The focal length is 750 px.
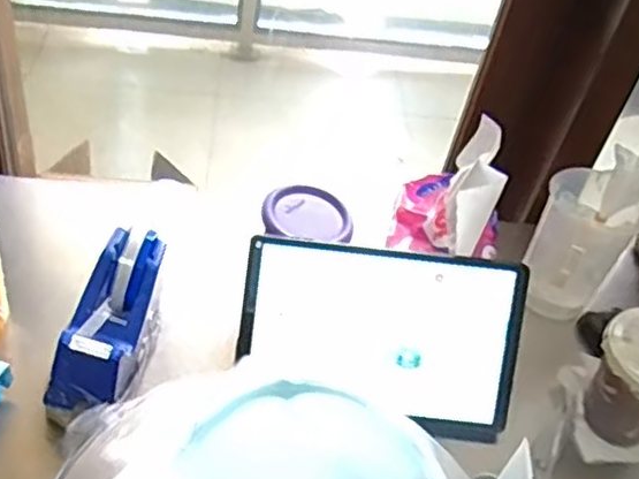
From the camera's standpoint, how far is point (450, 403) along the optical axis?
68.3 centimetres

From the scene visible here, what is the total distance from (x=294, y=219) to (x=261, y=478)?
0.36m

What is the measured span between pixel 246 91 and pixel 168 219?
1.51 m

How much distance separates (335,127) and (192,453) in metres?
2.13

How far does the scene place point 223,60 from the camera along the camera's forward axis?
8.519 feet

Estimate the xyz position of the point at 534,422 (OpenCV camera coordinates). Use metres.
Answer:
(0.198, 0.170, 0.734)

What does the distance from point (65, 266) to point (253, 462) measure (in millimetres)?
529

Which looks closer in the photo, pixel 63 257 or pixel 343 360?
pixel 343 360

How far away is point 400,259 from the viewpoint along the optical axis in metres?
0.66

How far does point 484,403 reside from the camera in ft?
2.24

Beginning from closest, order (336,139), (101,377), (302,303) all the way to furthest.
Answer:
(101,377), (302,303), (336,139)

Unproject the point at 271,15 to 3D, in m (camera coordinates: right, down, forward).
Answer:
(-0.171, -0.783, 2.615)

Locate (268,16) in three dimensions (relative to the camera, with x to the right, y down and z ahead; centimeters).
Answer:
(-17.9, -77.9, 261.8)

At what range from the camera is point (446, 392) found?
68.2 cm

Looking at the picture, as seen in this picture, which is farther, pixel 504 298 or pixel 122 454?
pixel 504 298

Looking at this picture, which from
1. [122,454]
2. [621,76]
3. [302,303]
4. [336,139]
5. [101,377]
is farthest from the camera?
[336,139]

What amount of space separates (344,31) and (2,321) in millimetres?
2199

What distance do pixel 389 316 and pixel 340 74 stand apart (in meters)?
2.01

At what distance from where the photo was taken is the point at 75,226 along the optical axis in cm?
88.9

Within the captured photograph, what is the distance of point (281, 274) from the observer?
0.65m

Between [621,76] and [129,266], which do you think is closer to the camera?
[129,266]

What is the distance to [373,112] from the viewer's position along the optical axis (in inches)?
97.77

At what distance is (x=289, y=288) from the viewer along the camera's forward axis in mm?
650
